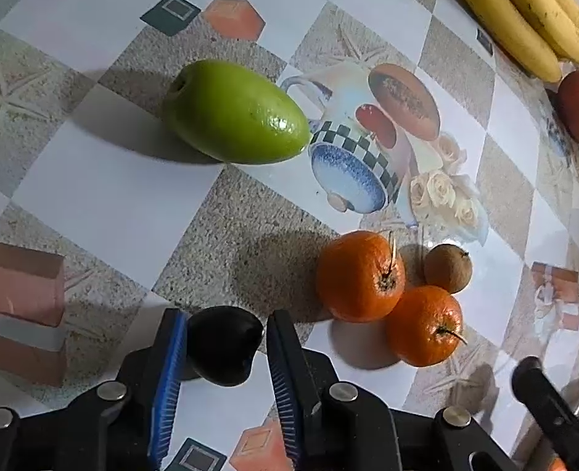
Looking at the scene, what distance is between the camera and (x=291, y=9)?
180 millimetres

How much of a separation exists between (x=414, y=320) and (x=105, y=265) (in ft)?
0.417

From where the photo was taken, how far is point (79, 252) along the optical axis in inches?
4.95

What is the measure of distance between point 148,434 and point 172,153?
112 millimetres

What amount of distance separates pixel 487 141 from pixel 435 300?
135mm

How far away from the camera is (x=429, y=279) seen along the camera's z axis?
0.178 meters

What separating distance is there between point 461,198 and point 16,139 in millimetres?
229

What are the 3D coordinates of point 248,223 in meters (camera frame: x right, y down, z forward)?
(-0.017, -0.005, 0.154)

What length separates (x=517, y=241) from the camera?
0.227m

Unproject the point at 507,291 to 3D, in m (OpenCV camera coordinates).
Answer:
(0.144, 0.037, 0.217)

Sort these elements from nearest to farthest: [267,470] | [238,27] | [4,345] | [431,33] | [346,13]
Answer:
[4,345]
[267,470]
[238,27]
[346,13]
[431,33]

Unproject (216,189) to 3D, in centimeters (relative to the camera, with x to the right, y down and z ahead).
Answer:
(-2.9, -1.9, 15.1)

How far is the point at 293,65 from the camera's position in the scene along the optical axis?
174 millimetres

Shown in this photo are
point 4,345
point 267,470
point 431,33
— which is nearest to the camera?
point 4,345

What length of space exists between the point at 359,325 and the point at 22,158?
161mm

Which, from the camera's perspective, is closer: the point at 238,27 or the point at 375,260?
the point at 375,260

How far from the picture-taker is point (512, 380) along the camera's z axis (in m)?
0.181

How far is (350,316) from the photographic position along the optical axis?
0.144 metres

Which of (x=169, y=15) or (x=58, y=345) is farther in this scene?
(x=169, y=15)

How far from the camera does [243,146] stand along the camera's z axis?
13.1cm

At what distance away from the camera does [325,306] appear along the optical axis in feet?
0.534

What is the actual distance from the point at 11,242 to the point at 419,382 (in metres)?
0.199

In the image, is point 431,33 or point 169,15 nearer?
point 169,15
